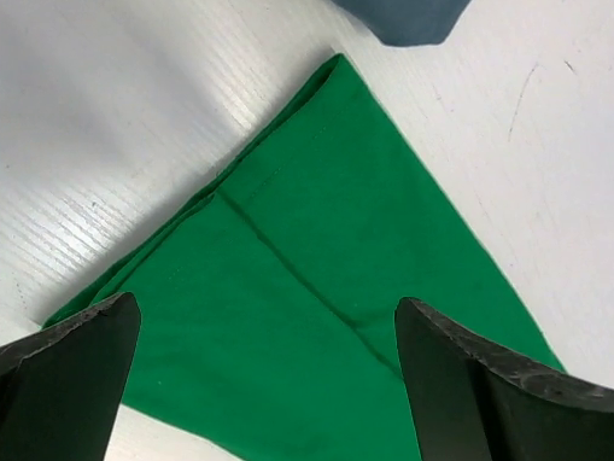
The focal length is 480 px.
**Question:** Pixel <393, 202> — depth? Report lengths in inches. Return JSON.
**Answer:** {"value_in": 9.9}

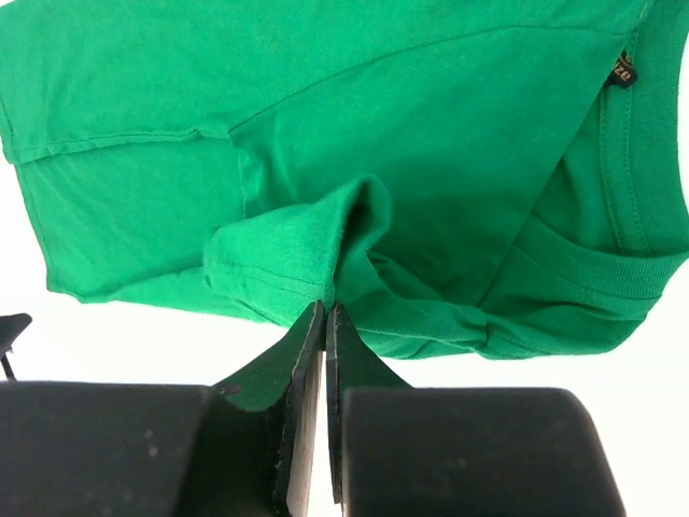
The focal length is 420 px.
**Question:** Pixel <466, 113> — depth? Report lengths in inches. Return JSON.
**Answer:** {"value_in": 7.7}

